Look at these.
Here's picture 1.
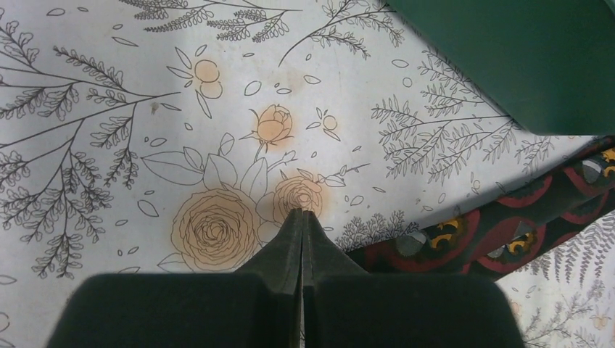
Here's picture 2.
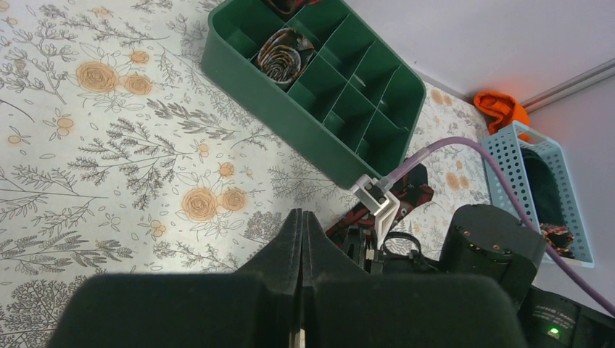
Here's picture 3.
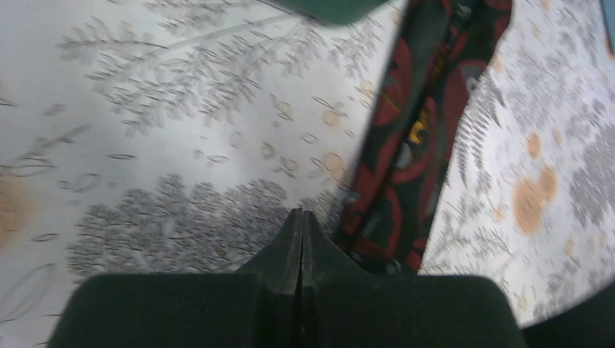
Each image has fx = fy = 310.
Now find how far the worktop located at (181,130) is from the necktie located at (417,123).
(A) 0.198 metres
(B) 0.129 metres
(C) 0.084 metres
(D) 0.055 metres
(B) 0.129 metres

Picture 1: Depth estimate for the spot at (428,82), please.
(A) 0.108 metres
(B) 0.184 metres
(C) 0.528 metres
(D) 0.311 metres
(B) 0.184 metres

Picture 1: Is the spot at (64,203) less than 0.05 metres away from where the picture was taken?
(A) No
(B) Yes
(A) No

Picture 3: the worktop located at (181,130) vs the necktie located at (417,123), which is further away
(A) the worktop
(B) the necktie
(B) the necktie

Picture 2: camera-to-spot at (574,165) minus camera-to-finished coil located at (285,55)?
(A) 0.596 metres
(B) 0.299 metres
(B) 0.299 metres

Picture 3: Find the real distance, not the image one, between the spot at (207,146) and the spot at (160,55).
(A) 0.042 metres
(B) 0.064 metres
(A) 0.042 metres

